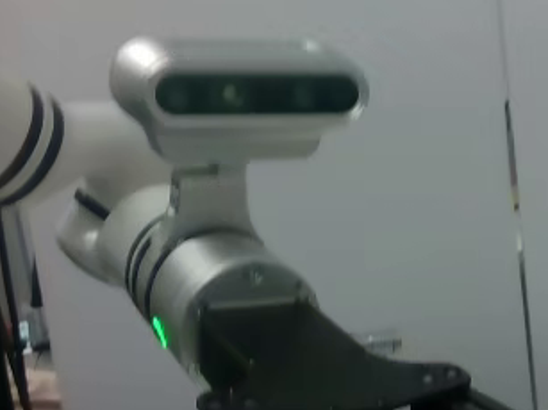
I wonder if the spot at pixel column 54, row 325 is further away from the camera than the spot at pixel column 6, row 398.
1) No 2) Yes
1
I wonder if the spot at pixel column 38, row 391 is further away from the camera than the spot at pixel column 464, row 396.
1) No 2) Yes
2
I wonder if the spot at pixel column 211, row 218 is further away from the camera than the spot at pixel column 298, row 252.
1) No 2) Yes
1
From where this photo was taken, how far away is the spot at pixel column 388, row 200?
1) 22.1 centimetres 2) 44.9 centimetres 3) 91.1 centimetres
3
